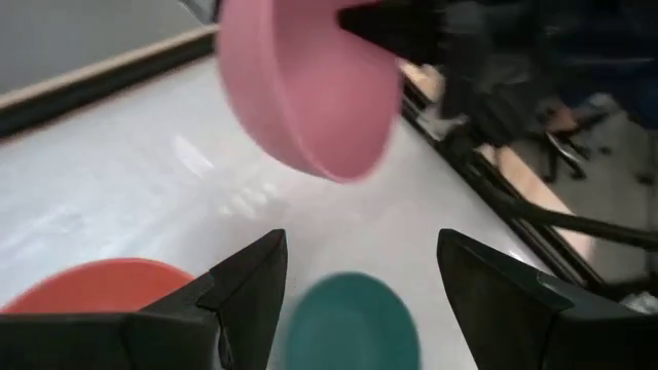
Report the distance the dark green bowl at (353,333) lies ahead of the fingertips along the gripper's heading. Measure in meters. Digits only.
0.205
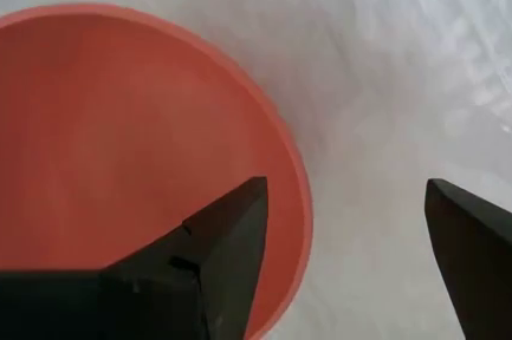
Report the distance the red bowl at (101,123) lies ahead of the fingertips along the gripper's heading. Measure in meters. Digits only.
0.087
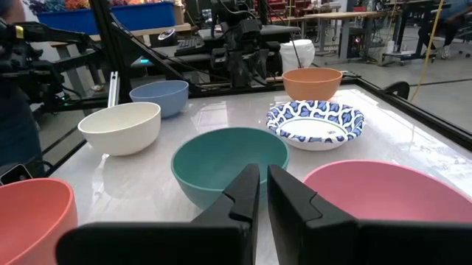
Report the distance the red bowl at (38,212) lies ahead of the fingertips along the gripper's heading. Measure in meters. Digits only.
0.127
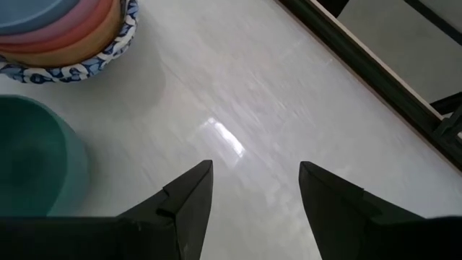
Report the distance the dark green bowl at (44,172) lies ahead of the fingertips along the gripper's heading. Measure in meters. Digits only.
0.130
